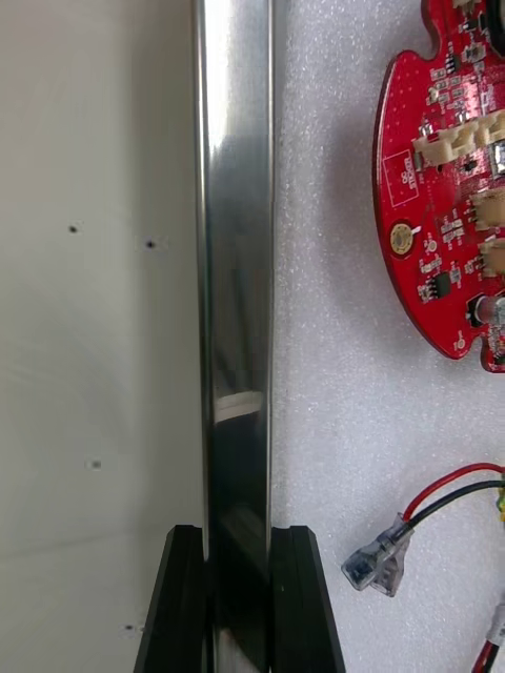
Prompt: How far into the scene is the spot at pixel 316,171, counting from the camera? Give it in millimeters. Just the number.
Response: 113

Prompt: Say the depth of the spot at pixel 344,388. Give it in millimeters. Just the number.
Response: 129

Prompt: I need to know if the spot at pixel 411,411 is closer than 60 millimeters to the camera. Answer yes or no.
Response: No.

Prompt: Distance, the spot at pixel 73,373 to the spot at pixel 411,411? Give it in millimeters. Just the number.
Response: 105

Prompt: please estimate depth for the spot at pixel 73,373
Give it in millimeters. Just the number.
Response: 110

